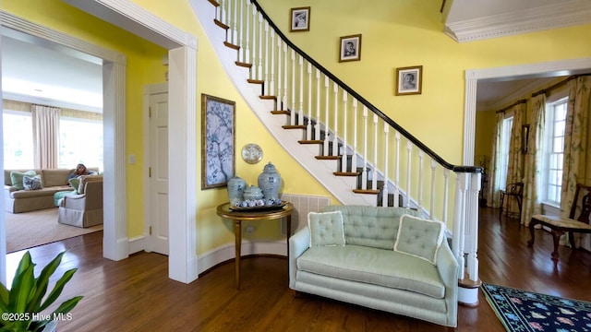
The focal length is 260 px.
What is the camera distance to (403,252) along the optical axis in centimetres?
235

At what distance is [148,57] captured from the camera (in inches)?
131

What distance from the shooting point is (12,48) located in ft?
12.7

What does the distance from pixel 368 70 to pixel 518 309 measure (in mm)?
3106

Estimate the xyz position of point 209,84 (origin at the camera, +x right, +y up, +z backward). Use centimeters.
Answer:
(-91, 86, -278)

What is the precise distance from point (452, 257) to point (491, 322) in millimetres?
672

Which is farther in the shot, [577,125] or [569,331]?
[577,125]

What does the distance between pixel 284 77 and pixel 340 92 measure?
3.06 feet

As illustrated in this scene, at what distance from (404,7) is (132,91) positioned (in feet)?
12.2

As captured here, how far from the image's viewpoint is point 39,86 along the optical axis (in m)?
6.15

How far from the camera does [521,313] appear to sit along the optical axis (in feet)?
7.02

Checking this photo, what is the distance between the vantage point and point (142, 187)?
133 inches

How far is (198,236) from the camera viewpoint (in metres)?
2.71

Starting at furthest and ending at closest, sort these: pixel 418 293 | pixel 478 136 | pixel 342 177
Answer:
pixel 478 136 > pixel 342 177 > pixel 418 293

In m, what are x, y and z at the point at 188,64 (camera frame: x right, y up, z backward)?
(-1.03, 0.99, -2.54)

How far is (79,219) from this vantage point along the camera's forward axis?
4449 mm

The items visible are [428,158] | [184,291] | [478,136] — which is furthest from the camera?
[478,136]

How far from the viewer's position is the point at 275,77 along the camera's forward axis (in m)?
3.54

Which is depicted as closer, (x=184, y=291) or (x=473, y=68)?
(x=184, y=291)

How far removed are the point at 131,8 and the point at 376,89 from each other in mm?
2946

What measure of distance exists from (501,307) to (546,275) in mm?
1147

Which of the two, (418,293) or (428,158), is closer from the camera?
(418,293)

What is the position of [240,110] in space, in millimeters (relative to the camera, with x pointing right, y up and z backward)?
(-655, 666, -3131)
